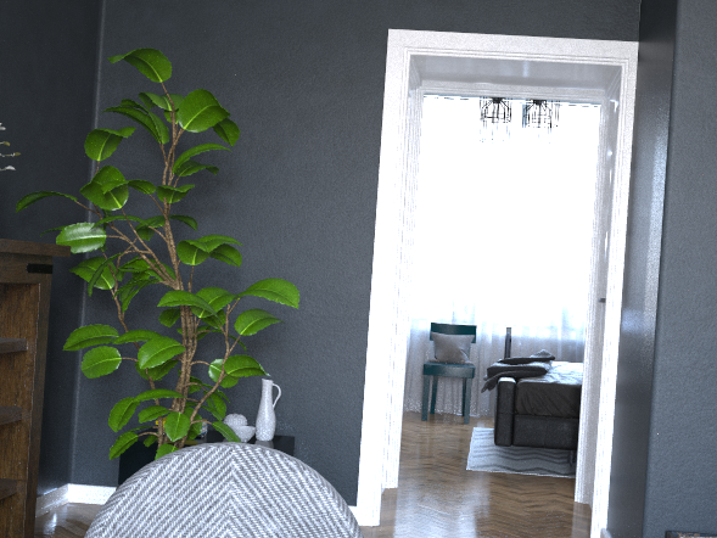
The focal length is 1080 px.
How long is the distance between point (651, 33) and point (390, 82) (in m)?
1.21

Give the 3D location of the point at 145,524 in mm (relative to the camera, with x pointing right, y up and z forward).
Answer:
(-354, -426, 1826)

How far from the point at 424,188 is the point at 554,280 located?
1400 mm

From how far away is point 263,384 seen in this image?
477 centimetres

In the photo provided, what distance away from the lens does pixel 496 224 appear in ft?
31.0

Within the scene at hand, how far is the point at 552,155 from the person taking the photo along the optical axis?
9.35m

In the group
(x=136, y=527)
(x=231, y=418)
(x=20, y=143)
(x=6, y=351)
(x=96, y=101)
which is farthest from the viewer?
(x=96, y=101)

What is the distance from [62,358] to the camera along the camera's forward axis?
16.3ft

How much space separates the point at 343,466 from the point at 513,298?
5.08 m

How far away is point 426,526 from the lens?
4.98 metres

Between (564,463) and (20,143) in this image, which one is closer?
(20,143)

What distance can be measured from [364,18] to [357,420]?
6.09 ft

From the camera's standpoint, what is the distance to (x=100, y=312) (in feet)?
16.9

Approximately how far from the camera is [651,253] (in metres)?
3.94

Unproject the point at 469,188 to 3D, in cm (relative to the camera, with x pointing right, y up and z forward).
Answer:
(98, 71, 948)

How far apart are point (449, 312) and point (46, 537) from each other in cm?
550

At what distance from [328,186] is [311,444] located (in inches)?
47.1

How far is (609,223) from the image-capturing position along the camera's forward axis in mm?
5684

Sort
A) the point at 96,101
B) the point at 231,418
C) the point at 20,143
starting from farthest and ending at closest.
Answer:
the point at 96,101 > the point at 231,418 > the point at 20,143

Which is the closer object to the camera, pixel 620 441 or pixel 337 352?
pixel 620 441

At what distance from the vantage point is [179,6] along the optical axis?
5127 millimetres

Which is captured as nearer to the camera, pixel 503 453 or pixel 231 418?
pixel 231 418

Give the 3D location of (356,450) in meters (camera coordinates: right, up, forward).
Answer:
(-0.01, -0.84, 4.98)
